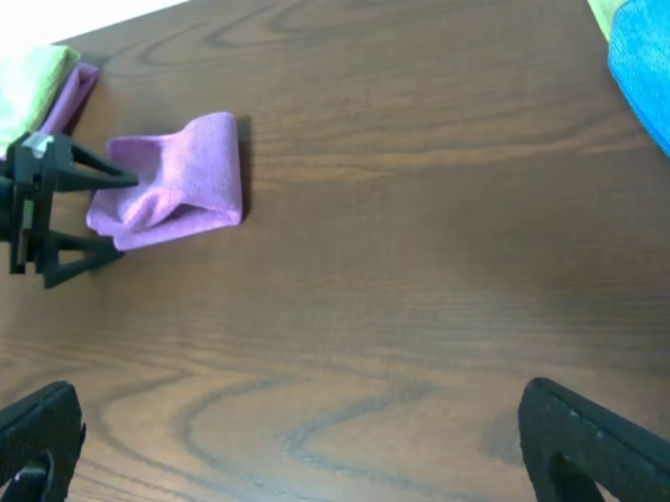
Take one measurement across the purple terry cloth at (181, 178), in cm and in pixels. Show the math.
Actual size: about 14.4 cm
Opposite edges: (93, 199), (239, 165)
Apparent size = sqrt((239 - 93)^2 + (199 - 165)^2) = 150 px
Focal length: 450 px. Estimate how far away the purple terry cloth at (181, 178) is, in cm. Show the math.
Distance = focal length * actual size / apparent size = 450 * 14.4 / 150 = 43.2 cm
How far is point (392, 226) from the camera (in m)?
0.372
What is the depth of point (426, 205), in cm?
36.9
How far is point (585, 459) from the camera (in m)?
0.071
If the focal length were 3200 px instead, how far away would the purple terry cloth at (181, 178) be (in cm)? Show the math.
Distance = focal length * actual size / apparent size = 3200 * 14.4 / 150 = 307.2 cm
